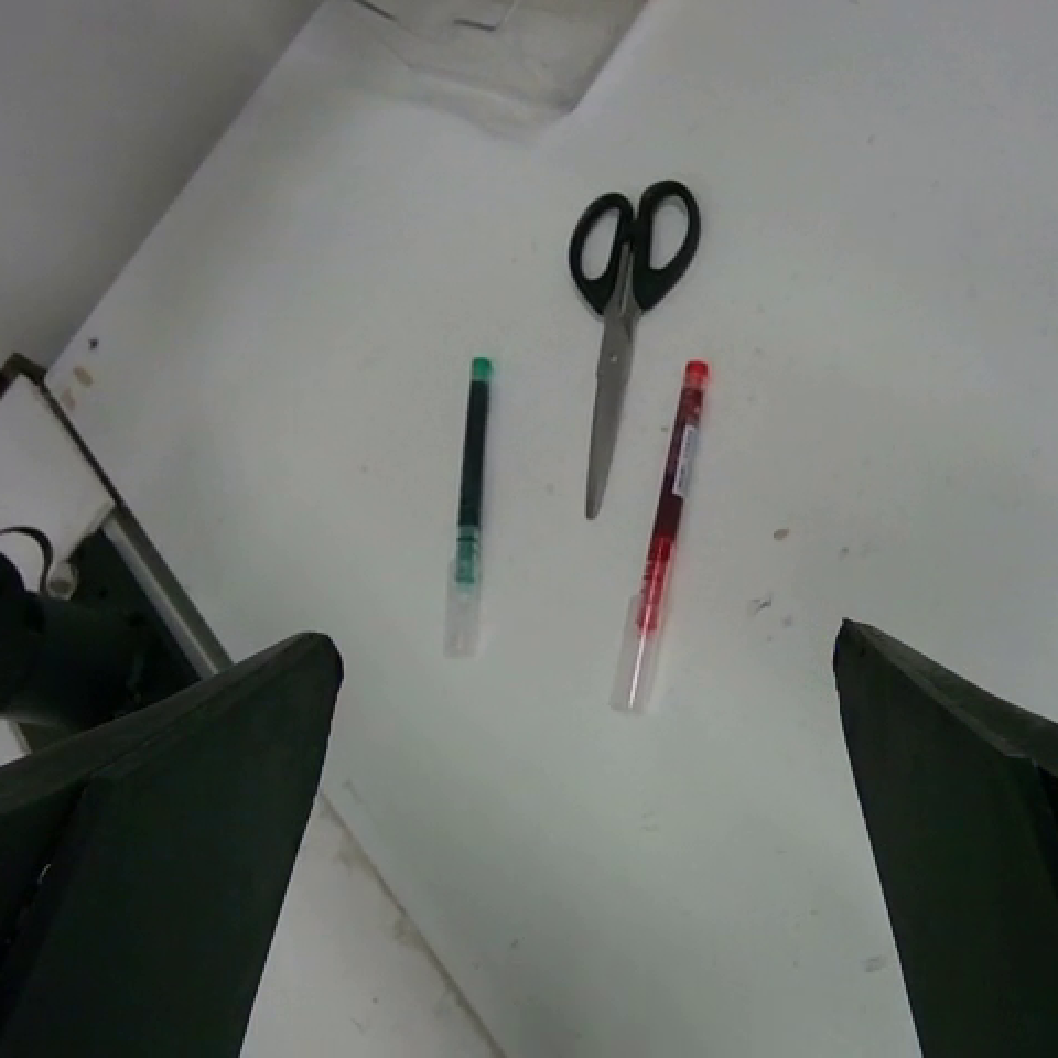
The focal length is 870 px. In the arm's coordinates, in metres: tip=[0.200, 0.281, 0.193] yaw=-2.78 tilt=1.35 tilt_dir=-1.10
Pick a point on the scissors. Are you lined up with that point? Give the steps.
Scissors: pixel (633, 285)
Where the gripper would land if lowered vertically: (834, 791)
Offset right in the picture ≈ -0.057 m
Offset up in the picture ≈ 0.218 m
Picture right, in the arm's axes = (cos(yaw), sin(yaw)) = (cos(-2.78), sin(-2.78)) = (-0.935, -0.354)
Picture up, in the arm's axes = (-sin(yaw), cos(yaw)) = (0.354, -0.935)
Move = offset right × picture right + offset up × picture up = -0.057 × (-0.935, -0.354) + 0.218 × (0.354, -0.935) = (0.130, -0.184) m
New position = tip + move = (0.200, 0.281) + (0.130, -0.184) = (0.330, 0.097) m
Distance to move = √(0.130² + (-0.184)²) = 0.225 m
Lined up (within 0.02 m)? 0.225 ≥ 0.02, so no
